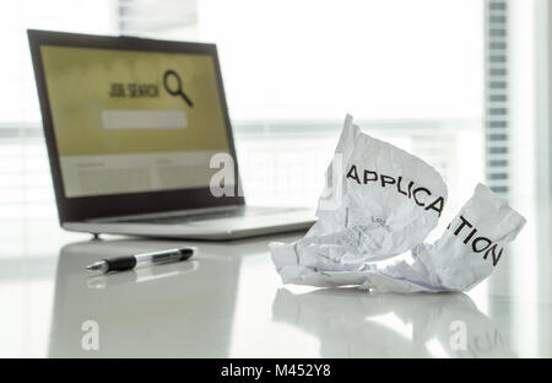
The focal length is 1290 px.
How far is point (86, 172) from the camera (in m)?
1.75
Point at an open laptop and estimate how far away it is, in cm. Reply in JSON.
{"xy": [144, 139], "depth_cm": 184.2}
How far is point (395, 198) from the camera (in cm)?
129.3
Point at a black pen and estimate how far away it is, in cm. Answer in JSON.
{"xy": [141, 260], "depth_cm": 142.0}
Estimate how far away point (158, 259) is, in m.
1.44
